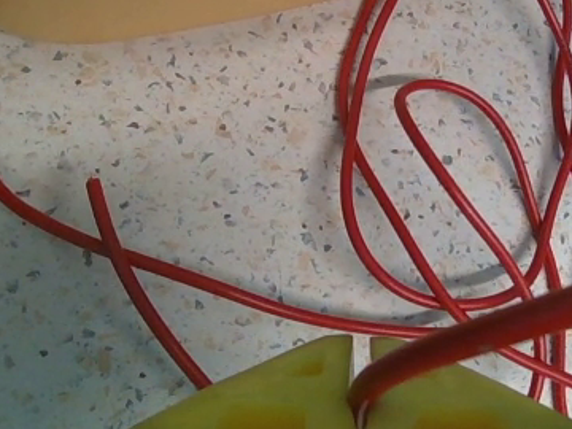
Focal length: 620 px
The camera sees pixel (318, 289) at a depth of 16.7 cm.
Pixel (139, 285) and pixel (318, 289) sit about 4.5 cm from each other.
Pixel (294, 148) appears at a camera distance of 17.4 cm.
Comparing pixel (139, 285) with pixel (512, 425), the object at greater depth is pixel (139, 285).
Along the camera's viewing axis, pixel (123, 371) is 15.3 cm out.
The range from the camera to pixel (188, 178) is 16.6 cm.
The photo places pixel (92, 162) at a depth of 16.1 cm.
